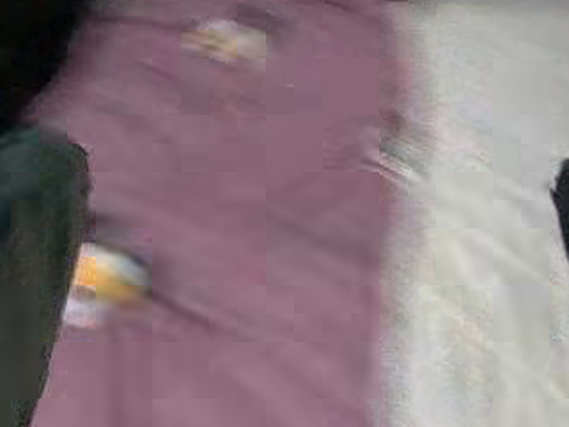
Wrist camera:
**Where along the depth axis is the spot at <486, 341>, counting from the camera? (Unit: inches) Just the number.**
22.5

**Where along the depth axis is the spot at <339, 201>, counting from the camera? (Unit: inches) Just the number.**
26.5

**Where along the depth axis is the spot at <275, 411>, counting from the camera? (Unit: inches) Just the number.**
19.1

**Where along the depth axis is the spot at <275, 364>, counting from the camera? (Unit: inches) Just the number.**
20.3

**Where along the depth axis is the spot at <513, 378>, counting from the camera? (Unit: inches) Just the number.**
21.4

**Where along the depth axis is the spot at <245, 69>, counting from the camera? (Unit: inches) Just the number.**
34.3

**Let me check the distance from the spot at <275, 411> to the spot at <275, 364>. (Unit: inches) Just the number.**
1.5

